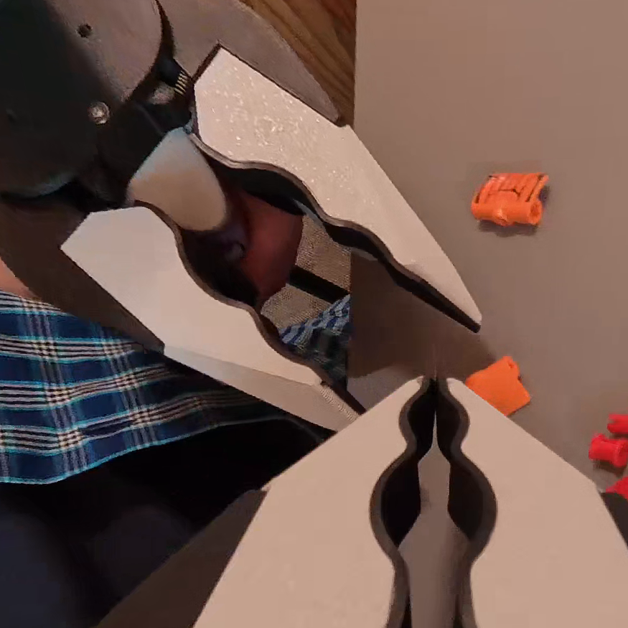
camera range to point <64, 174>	184 millimetres
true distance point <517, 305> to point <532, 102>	71 millimetres
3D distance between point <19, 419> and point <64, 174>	88 millimetres
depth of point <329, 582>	73 millimetres
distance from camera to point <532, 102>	200 millimetres
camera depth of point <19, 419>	219 millimetres
